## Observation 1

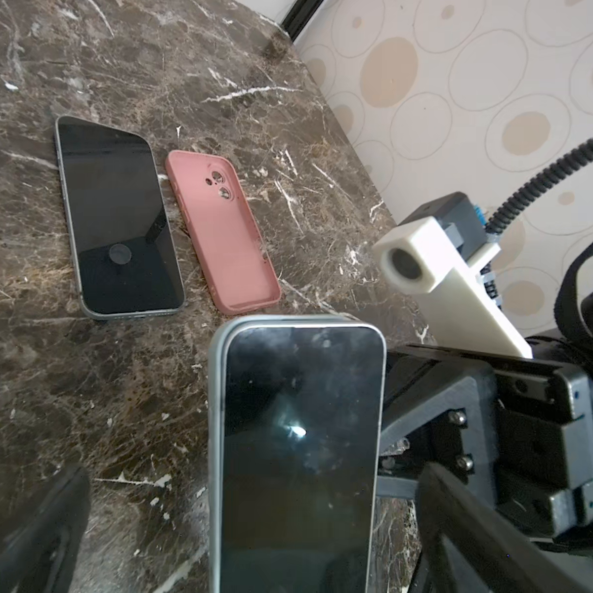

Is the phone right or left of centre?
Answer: Left
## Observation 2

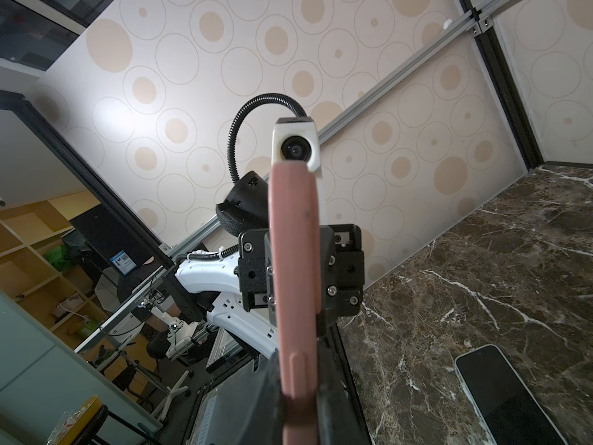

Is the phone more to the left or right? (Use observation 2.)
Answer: Right
